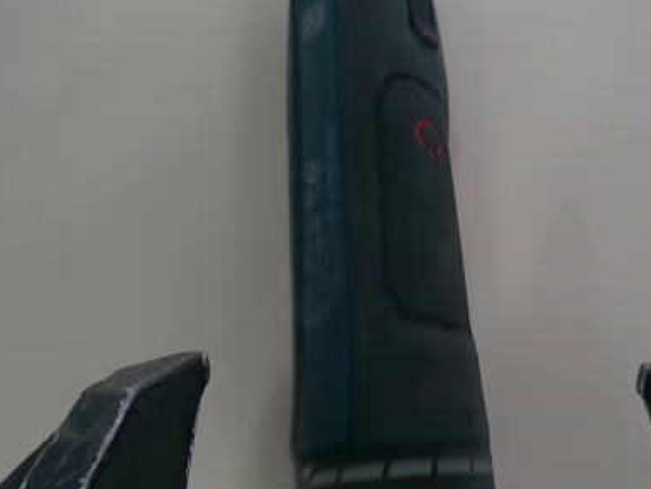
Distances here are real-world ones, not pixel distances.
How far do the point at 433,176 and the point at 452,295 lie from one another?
0.082ft

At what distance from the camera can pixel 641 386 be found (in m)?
0.103

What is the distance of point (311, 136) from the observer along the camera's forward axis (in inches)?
5.43

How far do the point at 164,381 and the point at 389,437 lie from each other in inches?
1.59

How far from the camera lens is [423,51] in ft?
0.485

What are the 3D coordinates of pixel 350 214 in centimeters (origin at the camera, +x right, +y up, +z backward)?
(0.5, 0.5, -12.4)

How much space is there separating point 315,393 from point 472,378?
2.9cm

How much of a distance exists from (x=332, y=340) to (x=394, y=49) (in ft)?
0.215

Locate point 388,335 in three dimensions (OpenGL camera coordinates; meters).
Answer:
(0.011, -0.016, -0.113)

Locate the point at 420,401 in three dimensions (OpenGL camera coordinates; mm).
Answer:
(16, -27, -110)

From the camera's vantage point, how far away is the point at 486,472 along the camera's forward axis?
0.109m

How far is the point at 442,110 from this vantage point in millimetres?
145

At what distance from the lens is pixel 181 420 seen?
0.307ft

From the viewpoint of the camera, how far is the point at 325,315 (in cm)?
11.8

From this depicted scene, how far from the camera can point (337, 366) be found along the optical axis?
0.368 ft

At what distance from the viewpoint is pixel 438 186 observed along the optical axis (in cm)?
13.1
